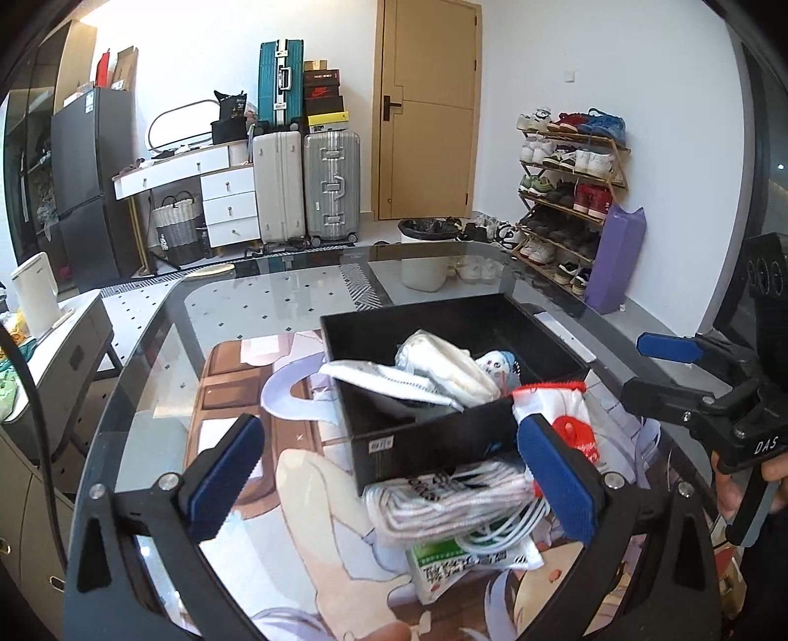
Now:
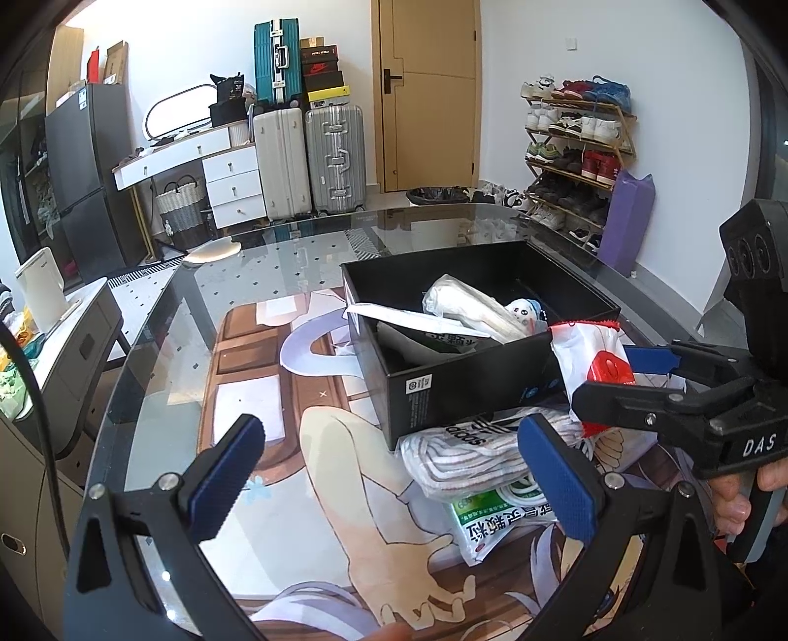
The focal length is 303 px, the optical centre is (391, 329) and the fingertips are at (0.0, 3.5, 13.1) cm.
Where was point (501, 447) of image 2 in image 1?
[454, 504]
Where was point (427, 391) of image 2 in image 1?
[389, 450]
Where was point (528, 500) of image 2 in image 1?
[484, 548]
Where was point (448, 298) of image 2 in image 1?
[419, 356]
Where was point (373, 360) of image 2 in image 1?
[342, 418]
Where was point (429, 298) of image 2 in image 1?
[401, 353]
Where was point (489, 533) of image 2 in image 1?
[444, 576]
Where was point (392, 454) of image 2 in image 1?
[359, 500]
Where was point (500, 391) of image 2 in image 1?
[464, 446]
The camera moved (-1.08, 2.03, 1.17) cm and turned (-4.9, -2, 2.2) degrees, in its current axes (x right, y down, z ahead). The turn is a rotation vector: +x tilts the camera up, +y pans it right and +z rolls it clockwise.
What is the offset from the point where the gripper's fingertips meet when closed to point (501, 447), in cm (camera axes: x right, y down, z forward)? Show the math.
Match in image 1: (454, 504)
Lens distortion: large, but it mostly cancels out here
Without the rotation = (454, 504) rotated by (4.9, 2, -2.2) degrees = (468, 470)
Disparity in x = 468 - 501 = -33 px
Pixels from centre = 468 - 391 = 77 px
Depth = (focal length * move right - pixels from centre * move ahead) / disparity = (303 * (-1.08) - 77 * 1.17) / (-33) = (-327.24 - 90.09) / (-33) = -417.33 / (-33) = 12.6 cm
Right of the camera ~ 5.1 cm
Down from the camera ~ 5.5 cm
From the fingertips = (right, down, depth) - fingertips = (5.1, 5.5, 12.6) - (0.0, 3.5, 13.1) = (5.1, 2.0, -0.5) cm
If I closed now, would that point be between the fingertips? no
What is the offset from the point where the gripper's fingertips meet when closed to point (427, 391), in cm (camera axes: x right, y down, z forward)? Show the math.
Match in image 1: (389, 450)
Lens distortion: too large to triangulate
Depth ~ 14.4 cm
Right of the camera = (x - centre x) * depth / focal length = (427 - 391) * 14.4 / 303 = 1.7 cm
Down from the camera = (y - centre y) * depth / focal length = (391 - 329) * 14.4 / 303 = 2.9 cm
From the fingertips = (right, down, depth) - fingertips = (1.7, 2.9, 14.4) - (0.0, 3.5, 13.1) = (1.7, -0.6, 1.3) cm
If I closed now, would that point be between the fingertips? maybe
